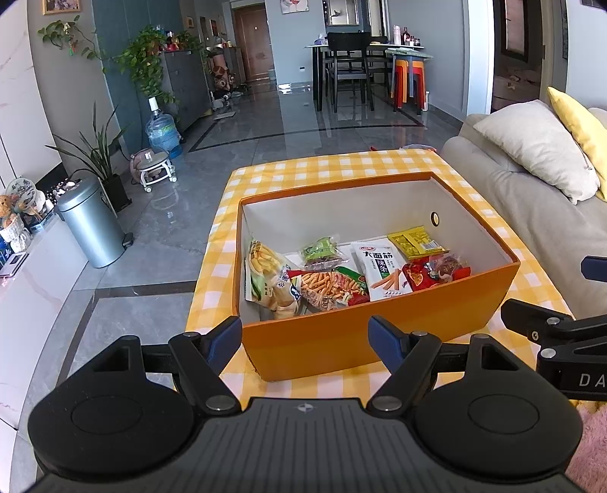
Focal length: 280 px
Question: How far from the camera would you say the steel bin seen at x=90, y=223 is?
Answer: roughly 99.3 centimetres

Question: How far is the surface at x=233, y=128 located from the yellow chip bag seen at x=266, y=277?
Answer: roughly 264.3 centimetres

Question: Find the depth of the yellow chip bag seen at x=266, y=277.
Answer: roughly 31.4 centimetres

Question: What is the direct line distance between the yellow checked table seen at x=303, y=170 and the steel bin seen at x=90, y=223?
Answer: roughly 100.8 centimetres

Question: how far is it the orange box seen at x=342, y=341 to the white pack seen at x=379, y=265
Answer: roughly 14.8 centimetres

